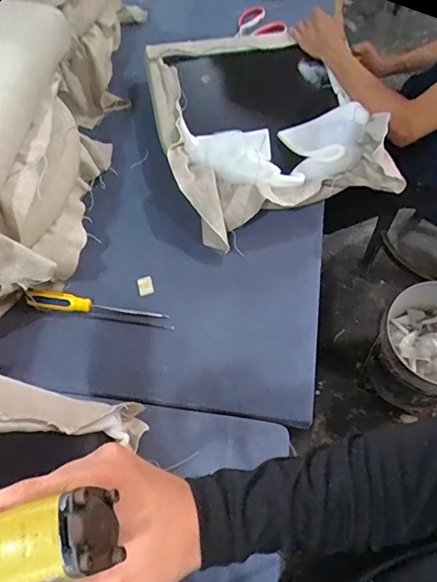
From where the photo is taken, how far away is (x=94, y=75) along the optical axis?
1.038 metres

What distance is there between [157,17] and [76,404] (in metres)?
1.190

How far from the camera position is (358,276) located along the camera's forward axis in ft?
5.790

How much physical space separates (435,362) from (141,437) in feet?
2.929

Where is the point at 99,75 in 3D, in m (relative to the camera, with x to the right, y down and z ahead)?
(-0.267, -0.485, 1.051)

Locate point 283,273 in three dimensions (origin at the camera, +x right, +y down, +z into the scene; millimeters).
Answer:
(123, -32, 883)

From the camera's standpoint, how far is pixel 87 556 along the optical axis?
9.42 inches

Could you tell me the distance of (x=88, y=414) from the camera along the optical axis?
0.617 metres

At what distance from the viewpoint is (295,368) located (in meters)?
0.790

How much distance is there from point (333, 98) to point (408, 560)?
3.116 feet

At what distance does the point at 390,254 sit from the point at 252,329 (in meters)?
1.000

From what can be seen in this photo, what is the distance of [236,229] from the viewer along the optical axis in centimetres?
89.2

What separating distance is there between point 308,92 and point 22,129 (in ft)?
2.241

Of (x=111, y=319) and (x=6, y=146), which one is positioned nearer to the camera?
(x=6, y=146)

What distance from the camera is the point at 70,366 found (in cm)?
80.0

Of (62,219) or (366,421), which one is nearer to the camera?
(62,219)

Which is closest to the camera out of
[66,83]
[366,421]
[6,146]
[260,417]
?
[6,146]

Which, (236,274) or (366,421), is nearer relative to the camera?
(236,274)

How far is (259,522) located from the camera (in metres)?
0.330

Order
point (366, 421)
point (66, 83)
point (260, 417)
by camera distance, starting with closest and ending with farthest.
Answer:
1. point (260, 417)
2. point (66, 83)
3. point (366, 421)

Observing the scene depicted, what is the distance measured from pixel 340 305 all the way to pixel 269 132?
883 mm

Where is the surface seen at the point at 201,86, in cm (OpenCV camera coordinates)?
(-3.9, -46.5, 106.1)

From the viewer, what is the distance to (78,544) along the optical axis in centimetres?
23.7
